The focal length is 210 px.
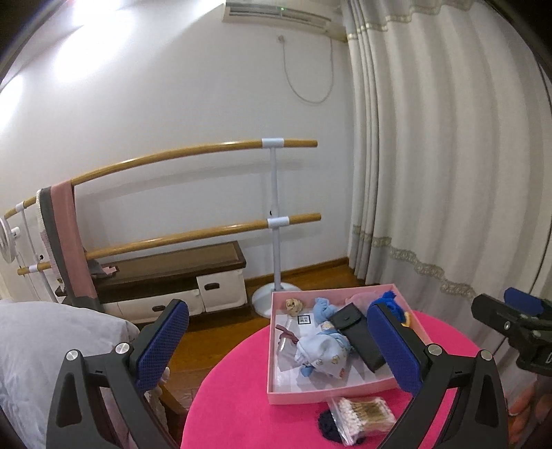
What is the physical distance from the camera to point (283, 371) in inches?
9.65

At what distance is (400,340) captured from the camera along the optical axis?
7.0 centimetres
